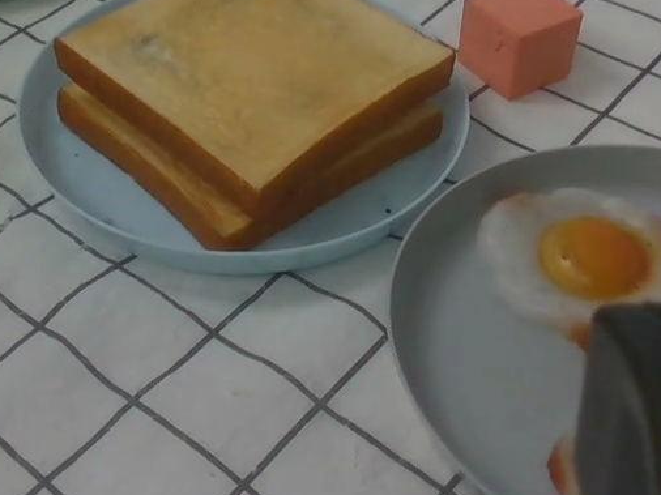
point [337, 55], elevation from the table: 43 millimeters
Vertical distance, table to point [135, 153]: 16 millimeters
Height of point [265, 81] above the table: 42 millimeters
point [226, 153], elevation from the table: 41 millimeters
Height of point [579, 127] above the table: 0 millimeters
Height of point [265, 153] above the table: 40 millimeters
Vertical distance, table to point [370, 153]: 17 millimeters
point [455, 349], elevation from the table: 0 millimeters
